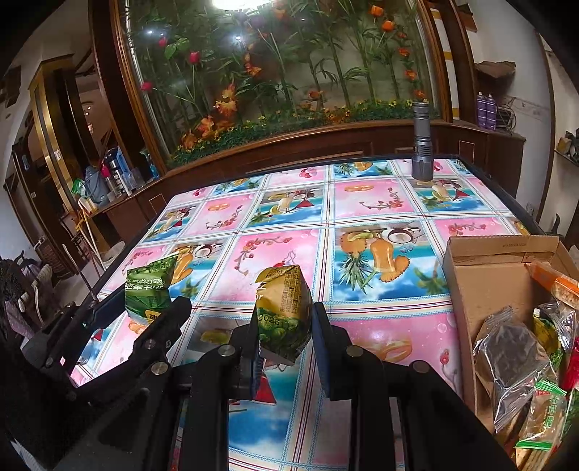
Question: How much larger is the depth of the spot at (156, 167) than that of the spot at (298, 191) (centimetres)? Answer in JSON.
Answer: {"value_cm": 79.6}

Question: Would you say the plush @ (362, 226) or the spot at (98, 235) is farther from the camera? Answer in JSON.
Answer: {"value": null}

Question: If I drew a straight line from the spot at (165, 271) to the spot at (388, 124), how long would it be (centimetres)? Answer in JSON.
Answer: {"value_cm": 122.3}

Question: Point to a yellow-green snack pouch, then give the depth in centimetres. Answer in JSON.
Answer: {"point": [282, 308], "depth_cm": 10.4}

